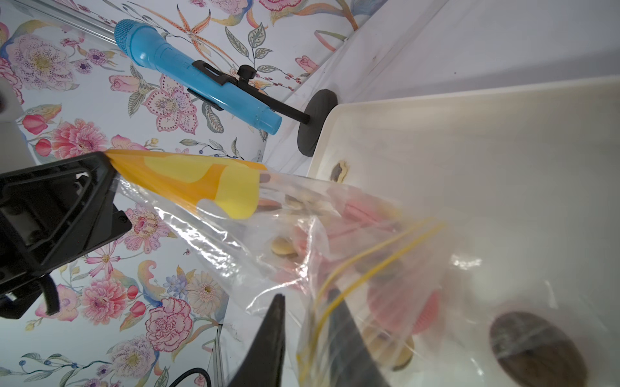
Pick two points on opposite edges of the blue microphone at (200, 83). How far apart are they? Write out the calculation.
True size ≈ 23.5 cm
Edges: (116, 26), (274, 134)
Apparent size = √((274 - 116)² + (134 - 26)²) = 191 px
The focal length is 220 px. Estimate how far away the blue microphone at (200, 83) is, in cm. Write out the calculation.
Distance from the camera = focal length × true size / apparent size = 220 × 23.5 / 191 = 27.1 cm
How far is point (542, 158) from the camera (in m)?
0.107
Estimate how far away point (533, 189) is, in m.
0.107
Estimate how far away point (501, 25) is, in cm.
14.5
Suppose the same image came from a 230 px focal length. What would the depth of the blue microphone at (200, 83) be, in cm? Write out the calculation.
Distance from the camera = focal length × true size / apparent size = 230 × 23.5 / 191 = 28.3 cm
